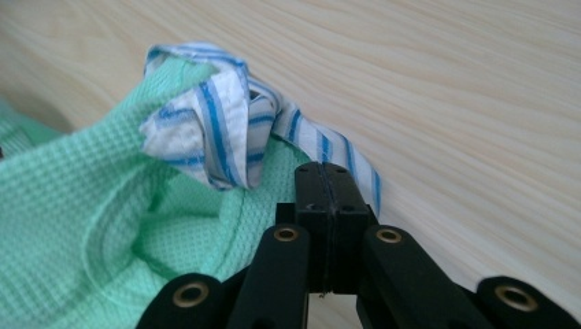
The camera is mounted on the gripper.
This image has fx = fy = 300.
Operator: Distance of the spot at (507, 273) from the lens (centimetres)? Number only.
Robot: 11.9
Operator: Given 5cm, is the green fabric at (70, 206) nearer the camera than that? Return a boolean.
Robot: False
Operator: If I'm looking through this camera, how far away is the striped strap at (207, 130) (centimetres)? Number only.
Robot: 12.0
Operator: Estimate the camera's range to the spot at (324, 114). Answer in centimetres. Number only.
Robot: 16.2
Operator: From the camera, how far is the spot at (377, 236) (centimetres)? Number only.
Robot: 6.9
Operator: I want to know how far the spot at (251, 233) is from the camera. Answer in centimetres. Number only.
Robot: 10.9
